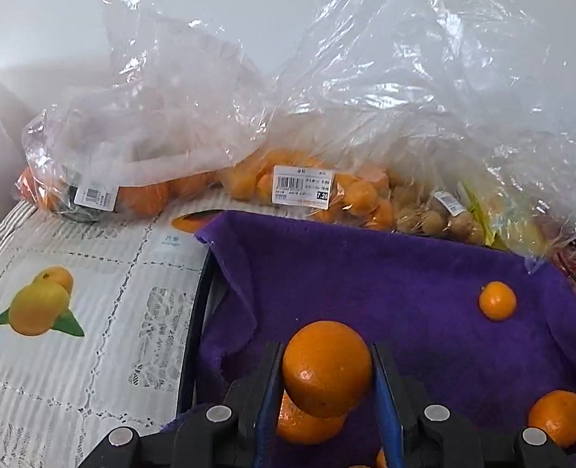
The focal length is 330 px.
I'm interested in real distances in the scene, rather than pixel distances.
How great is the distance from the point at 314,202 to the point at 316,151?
50mm

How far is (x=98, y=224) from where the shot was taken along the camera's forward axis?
0.262 meters

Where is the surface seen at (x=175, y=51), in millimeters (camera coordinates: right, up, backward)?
(-74, 116, -177)

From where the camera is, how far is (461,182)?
0.962ft

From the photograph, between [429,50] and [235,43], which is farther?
[235,43]

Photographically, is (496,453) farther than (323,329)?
No

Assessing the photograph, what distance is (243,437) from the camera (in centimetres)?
6.7

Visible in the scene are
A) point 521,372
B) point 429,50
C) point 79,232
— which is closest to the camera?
point 429,50

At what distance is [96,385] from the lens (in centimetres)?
15.4

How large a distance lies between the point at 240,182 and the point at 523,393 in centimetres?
30.8

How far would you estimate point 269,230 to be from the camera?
24.2 cm

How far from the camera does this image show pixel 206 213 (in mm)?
300

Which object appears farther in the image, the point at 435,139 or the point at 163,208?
the point at 163,208

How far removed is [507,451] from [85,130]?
28.8 centimetres

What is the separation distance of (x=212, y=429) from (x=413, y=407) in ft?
0.169

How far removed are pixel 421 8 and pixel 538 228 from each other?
0.692 feet

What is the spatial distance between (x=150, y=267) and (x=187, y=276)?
3.1cm

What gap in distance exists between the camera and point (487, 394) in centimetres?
17.7

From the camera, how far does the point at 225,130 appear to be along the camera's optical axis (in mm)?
193

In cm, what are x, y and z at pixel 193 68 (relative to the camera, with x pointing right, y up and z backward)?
(-6.1, 10.3, -18.2)

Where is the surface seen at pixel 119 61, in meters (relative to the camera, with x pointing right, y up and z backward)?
(-0.119, 0.121, -0.185)

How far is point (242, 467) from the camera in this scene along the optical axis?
0.060m

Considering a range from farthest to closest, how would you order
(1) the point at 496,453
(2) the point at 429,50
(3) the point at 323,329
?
1. (2) the point at 429,50
2. (3) the point at 323,329
3. (1) the point at 496,453
